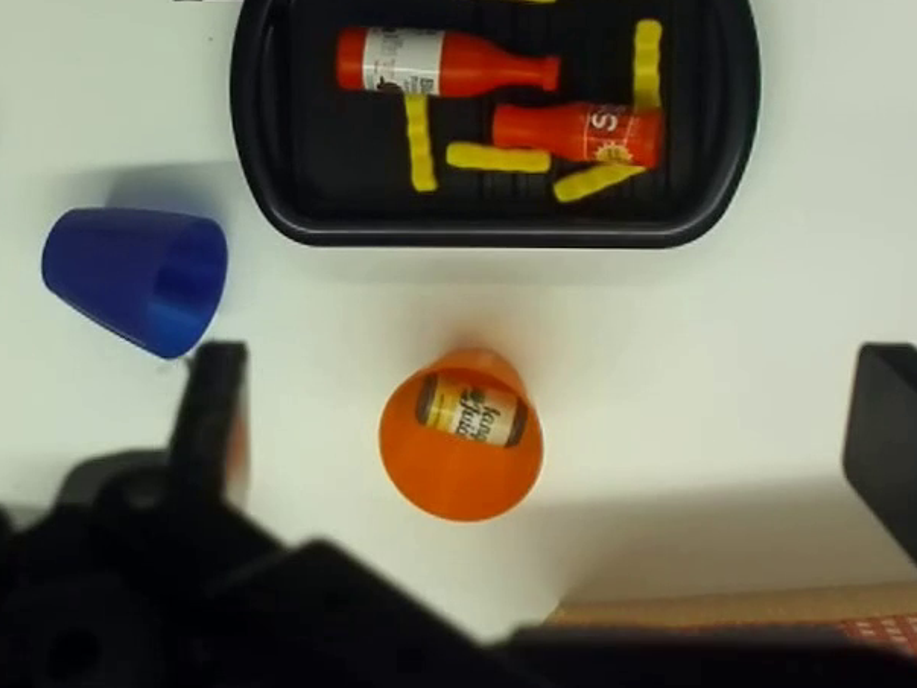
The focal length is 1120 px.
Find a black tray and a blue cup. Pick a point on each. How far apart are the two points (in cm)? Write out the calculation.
Black tray: pixel (338, 159), depth ≈ 59.9 cm
Blue cup: pixel (133, 279), depth ≈ 56.6 cm
Offset across the image ≈ 12.2 cm
Depth offset = 59.9 - 56.6 = 3.3 cm
Straight-line distance = sqrt(offset across the image^2 + depth offset^2) = sqrt(12.2^2 + 3.3^2) = 12.6 cm
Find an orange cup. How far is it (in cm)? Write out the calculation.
Location: (458, 477)
Edges: (420, 370), (506, 513)
Apparent span = sqrt((506 - 420)^2 + (513 - 370)^2) = 167 px
Real span ≈ 8.1 cm
Distance from the camera = focal length * real span / apparent span = 1120 * 8.1 / 167 = 54.3 cm
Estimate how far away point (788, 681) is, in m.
0.091
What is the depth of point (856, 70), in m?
0.533
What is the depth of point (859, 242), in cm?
54.7
